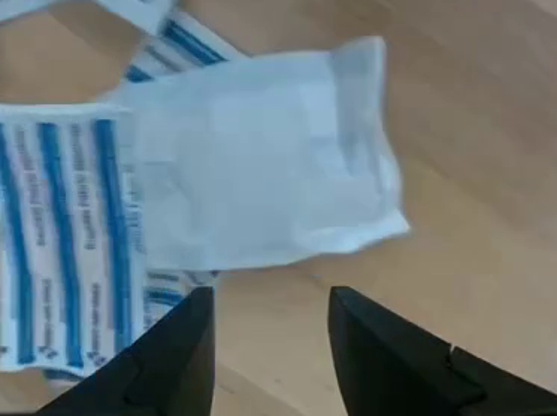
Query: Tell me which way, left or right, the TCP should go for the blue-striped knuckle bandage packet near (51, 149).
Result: Left.
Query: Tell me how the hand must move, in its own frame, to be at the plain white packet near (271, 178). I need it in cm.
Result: Left 0.1 cm; up 2.2 cm; forward 3.6 cm.
